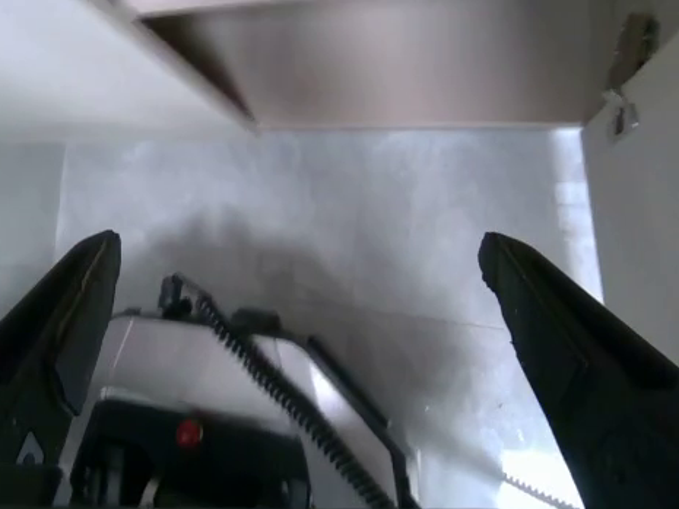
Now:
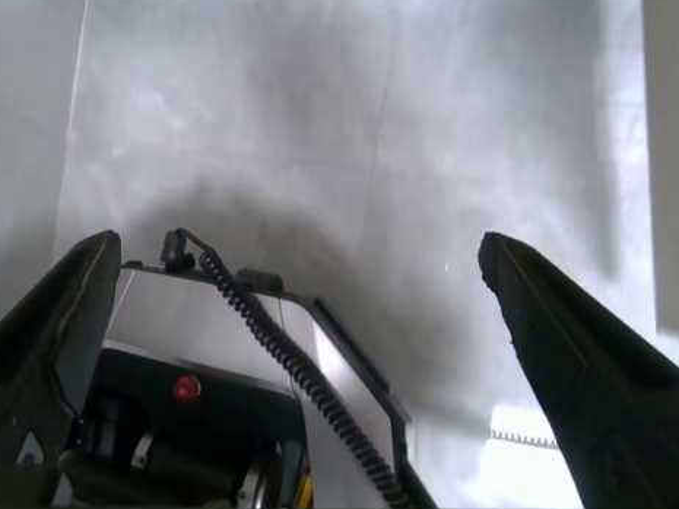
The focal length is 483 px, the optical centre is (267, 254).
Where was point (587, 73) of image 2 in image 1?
hidden
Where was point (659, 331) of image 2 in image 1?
out of view
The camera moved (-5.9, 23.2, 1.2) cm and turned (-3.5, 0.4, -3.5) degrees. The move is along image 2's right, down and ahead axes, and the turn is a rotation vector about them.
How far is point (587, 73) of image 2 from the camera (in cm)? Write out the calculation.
In image 1: hidden, so can't triangulate
Estimated depth ≈ 58.0 cm
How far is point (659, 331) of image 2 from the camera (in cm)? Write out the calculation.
In image 1: out of view, so can't triangulate
Estimated depth ≈ 56.8 cm
